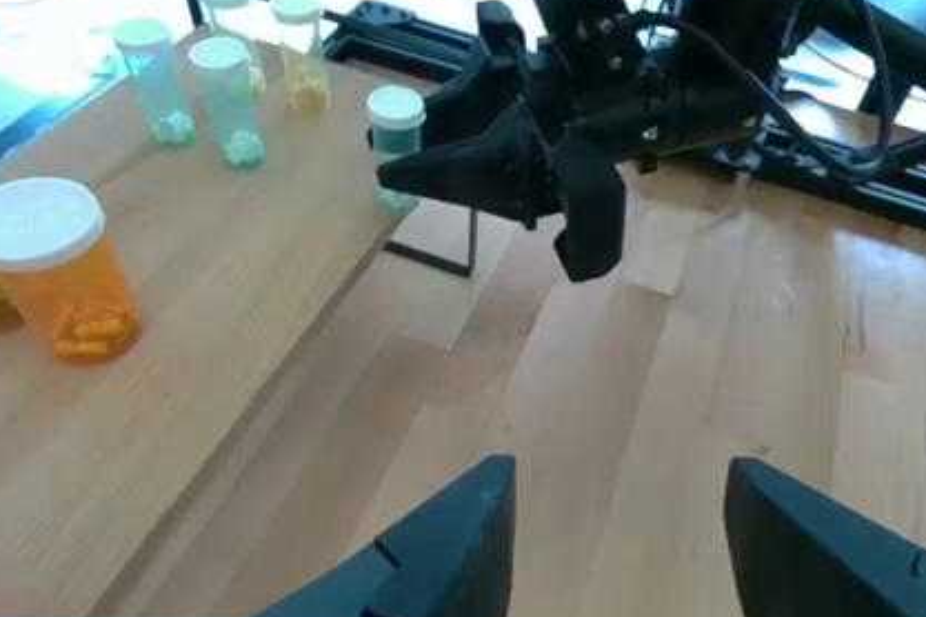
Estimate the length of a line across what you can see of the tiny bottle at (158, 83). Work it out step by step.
Actual span: about 6.4 cm
Edges: (137, 19), (179, 145)
Span in pixels = sqrt((179 - 137)^2 + (145 - 19)^2) = 133 px
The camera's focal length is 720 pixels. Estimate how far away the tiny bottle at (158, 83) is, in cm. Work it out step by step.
Distance from the camera = focal length * actual span / span in pixels = 720 * 6.4 / 133 = 34.6 cm
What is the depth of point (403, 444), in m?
0.473
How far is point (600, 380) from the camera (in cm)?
52.5
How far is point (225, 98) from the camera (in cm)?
35.2
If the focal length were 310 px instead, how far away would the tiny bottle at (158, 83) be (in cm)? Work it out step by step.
Distance from the camera = focal length * actual span / span in pixels = 310 * 6.4 / 133 = 14.9 cm
